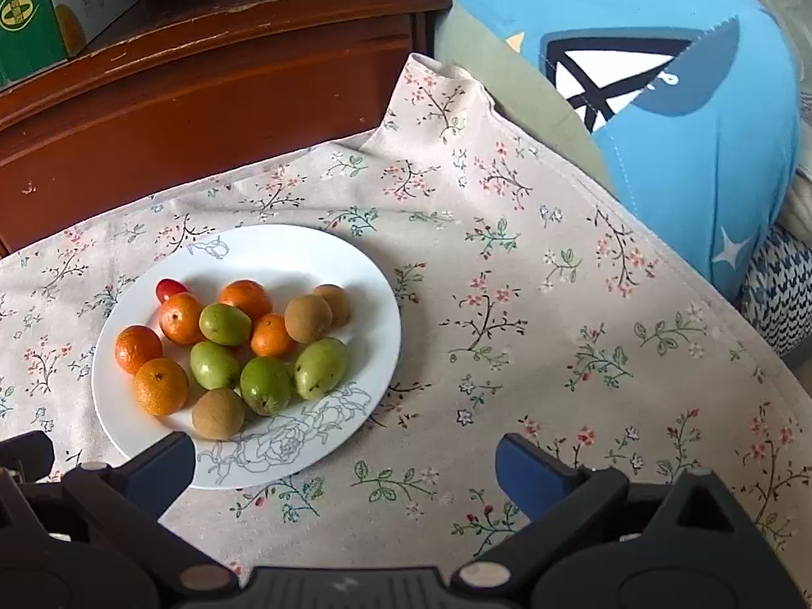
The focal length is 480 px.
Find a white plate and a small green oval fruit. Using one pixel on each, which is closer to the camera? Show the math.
White plate: at (288, 258), depth: about 34.2 cm
Small green oval fruit: at (320, 368), depth: about 25.7 cm
Compare the depths: 25.7 < 34.2
Closer to the camera: small green oval fruit
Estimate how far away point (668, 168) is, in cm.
18.7
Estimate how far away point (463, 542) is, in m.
0.213
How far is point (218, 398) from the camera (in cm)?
24.9
